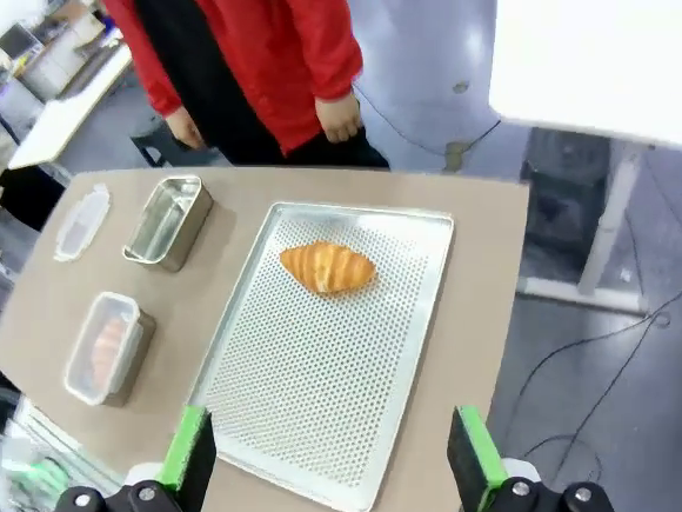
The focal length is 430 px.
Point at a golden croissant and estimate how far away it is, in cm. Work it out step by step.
Pixel: (327, 267)
Edges: (327, 243), (327, 292)
Apparent span = 292 - 243 = 49 px
Real span ≈ 6.8 cm
Depth = focal length · real span / apparent span = 430 · 6.8 / 49 = 59.7 cm
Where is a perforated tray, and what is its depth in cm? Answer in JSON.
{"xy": [303, 383], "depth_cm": 55.7}
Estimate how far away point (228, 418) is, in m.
0.569
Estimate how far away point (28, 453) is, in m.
0.822
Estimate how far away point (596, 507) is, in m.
0.077
